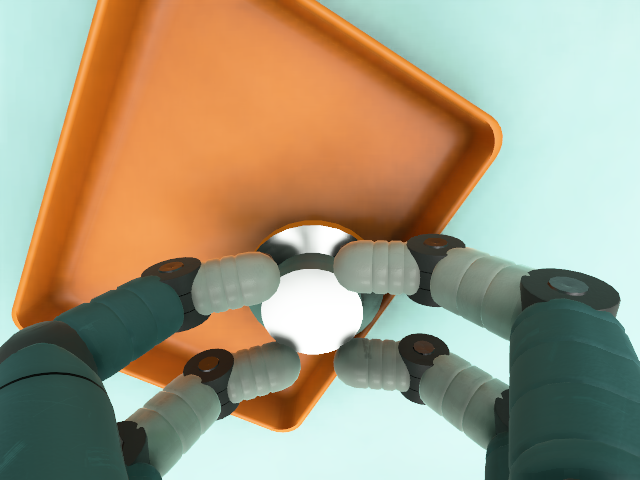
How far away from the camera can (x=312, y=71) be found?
131 mm

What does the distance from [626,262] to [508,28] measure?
0.119 metres

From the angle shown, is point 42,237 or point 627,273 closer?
point 42,237

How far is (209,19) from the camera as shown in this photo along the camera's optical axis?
124 mm

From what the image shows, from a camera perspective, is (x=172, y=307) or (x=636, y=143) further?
(x=636, y=143)

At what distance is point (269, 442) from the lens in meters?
0.206

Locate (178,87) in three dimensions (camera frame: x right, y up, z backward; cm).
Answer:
(-5.2, 5.6, -13.2)

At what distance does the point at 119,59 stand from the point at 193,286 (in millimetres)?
86

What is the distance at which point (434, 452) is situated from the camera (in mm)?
210

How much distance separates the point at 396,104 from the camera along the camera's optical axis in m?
0.135

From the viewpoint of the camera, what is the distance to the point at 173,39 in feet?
0.414

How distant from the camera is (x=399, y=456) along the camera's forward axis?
211 millimetres

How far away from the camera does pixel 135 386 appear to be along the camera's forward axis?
0.189 m

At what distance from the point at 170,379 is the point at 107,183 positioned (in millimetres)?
89

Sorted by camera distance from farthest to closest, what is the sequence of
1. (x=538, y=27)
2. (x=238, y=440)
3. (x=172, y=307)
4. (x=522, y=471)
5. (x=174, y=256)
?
(x=238, y=440)
(x=174, y=256)
(x=538, y=27)
(x=172, y=307)
(x=522, y=471)

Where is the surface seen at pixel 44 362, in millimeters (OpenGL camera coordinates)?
(-48, -22, -63)

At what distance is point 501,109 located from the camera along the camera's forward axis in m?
0.139

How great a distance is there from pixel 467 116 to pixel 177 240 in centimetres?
12.4

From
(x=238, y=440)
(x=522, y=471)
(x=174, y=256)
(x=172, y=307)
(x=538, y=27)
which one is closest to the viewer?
(x=522, y=471)

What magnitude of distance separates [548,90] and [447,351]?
0.348ft

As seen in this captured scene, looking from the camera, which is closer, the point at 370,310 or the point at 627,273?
the point at 370,310

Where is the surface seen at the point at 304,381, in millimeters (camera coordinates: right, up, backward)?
(-8, -71, -180)

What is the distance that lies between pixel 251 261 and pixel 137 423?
52 mm
